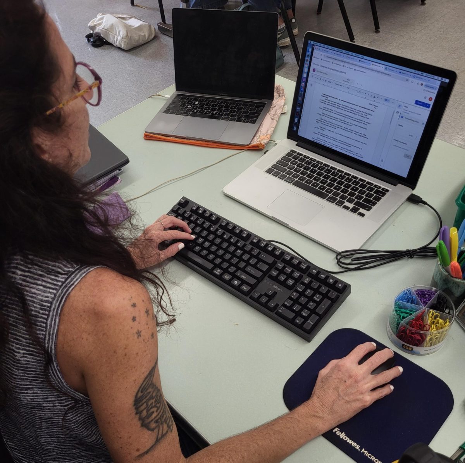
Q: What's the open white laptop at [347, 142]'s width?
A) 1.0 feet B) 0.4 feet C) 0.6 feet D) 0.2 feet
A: A
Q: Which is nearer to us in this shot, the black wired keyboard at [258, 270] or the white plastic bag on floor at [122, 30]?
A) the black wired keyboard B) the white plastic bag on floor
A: A
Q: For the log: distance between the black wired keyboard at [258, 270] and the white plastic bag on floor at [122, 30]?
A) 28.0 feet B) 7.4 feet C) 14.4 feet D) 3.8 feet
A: B
